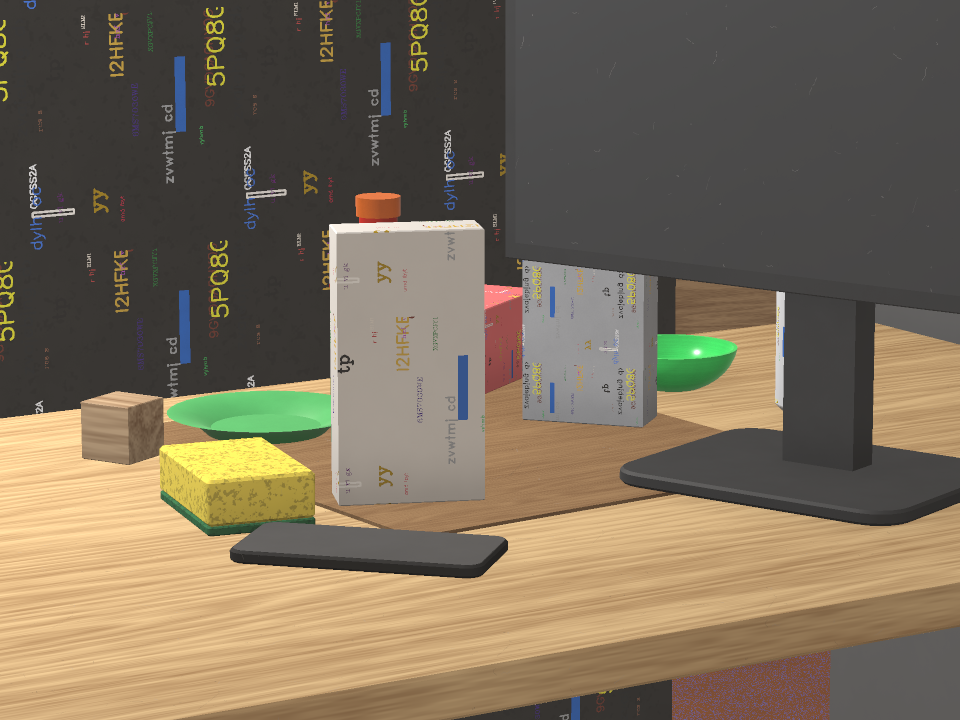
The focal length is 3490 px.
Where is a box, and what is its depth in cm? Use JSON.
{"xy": [407, 362], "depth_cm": 225.6}
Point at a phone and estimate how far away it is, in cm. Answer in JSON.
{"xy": [370, 550], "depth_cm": 213.2}
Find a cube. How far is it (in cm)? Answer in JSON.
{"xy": [122, 427], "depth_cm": 239.2}
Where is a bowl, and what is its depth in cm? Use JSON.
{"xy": [691, 361], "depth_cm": 260.0}
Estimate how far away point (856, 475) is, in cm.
230.7
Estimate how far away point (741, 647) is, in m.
2.006
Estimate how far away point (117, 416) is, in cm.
239.2
